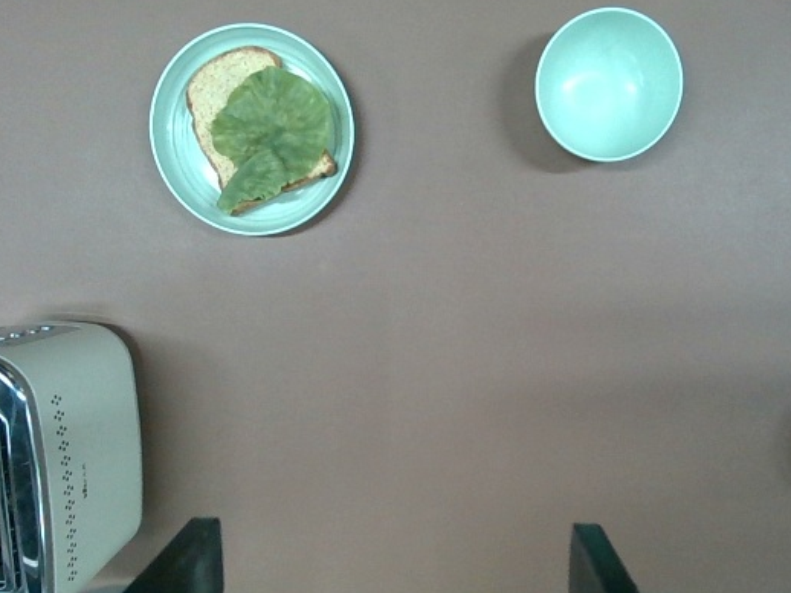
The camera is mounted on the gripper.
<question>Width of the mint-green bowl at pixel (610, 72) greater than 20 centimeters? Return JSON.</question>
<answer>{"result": false}</answer>
